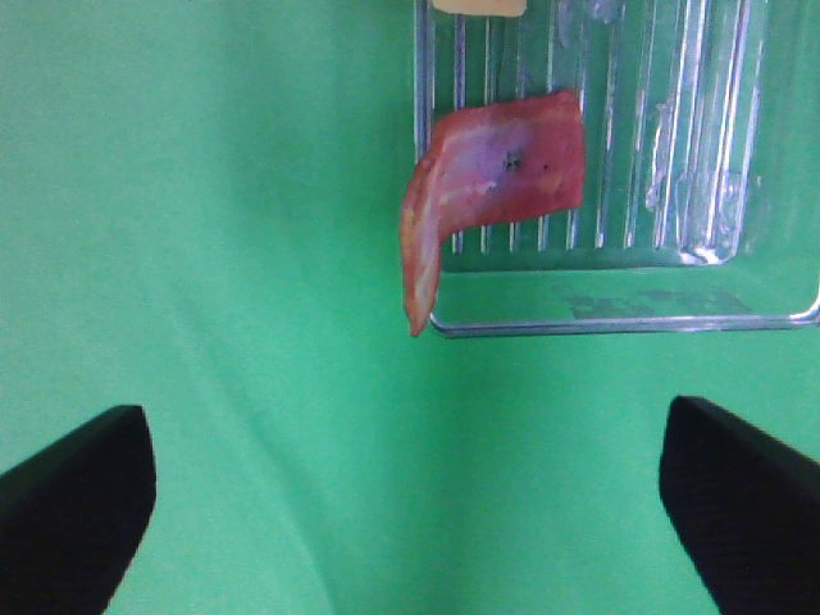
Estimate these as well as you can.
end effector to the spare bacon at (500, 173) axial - 5.0 in.
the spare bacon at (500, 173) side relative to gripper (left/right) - Right.
